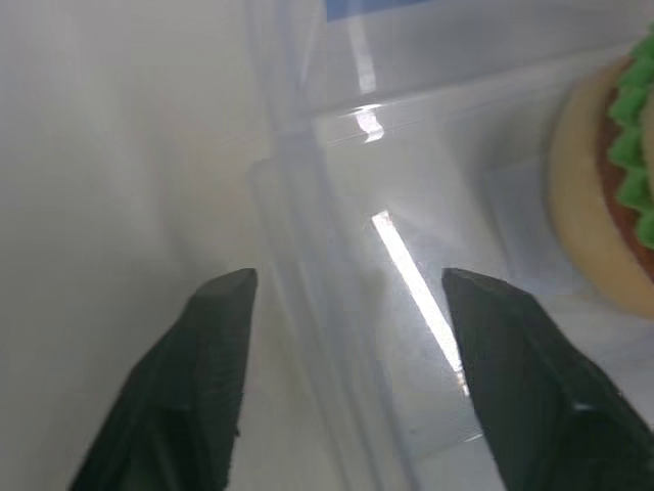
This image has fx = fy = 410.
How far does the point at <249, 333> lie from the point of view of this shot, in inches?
The z-distance from the camera to the point at <249, 333> is 3.7 inches.
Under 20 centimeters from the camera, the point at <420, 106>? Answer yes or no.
Yes
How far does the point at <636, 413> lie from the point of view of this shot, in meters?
In camera coordinates, the point at <636, 413> has a depth of 0.060 meters.
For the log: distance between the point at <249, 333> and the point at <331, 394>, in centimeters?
The point at <331, 394> lies at a distance from the point at <249, 333> of about 3.8 centimeters.
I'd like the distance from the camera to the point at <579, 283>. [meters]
From the viewpoint of this photo, the point at <579, 283> is 0.140 meters away.
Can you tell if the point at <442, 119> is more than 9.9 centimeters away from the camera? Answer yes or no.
Yes
